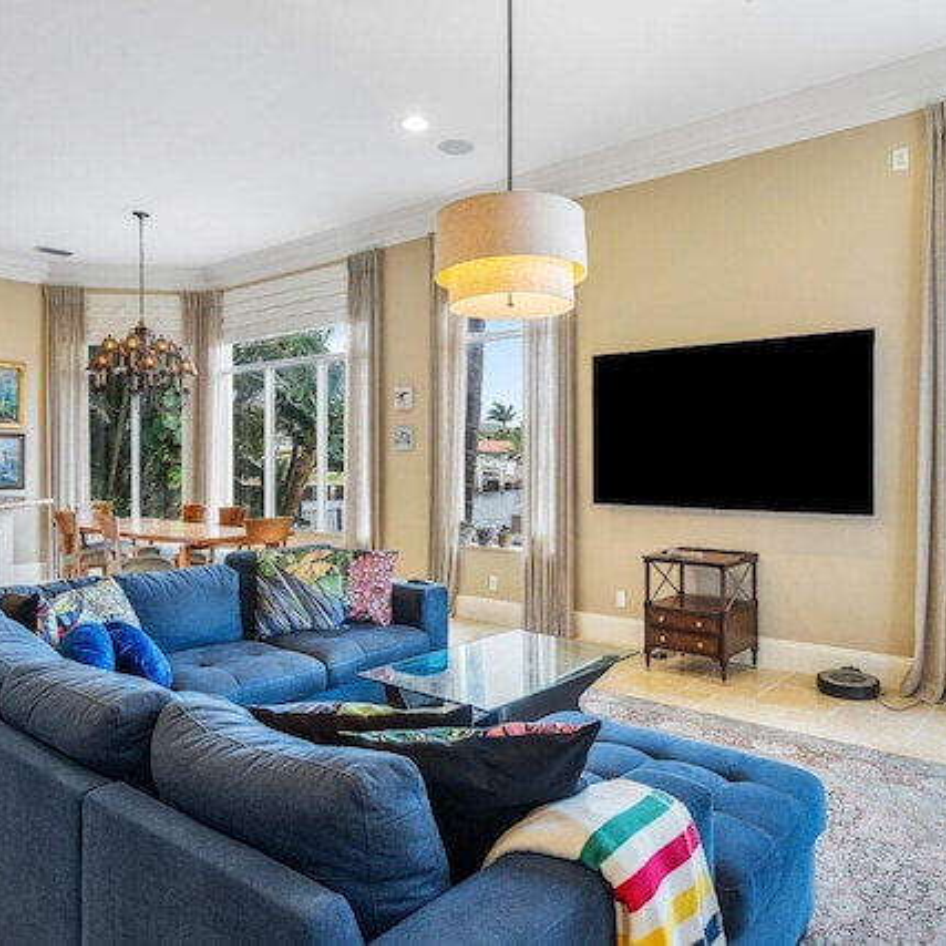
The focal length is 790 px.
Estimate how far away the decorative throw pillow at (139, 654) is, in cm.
282.6
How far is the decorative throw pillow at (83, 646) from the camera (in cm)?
261.9
